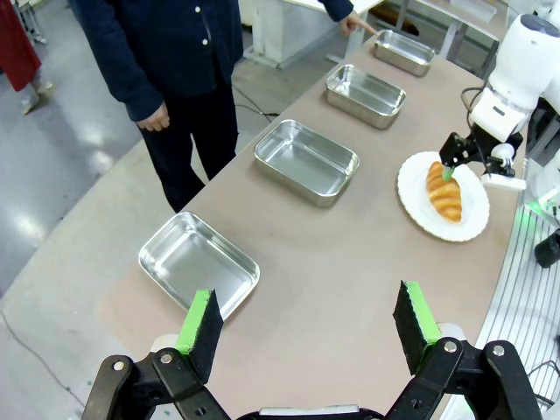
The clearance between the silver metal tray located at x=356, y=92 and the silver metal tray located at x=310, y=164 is 13 cm.
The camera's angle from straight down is 30 degrees.
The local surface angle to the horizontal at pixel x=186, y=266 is 7 degrees.
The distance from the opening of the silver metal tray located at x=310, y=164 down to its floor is 4 cm.
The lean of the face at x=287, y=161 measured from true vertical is 85 degrees.
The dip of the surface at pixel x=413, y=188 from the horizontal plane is 4 degrees.
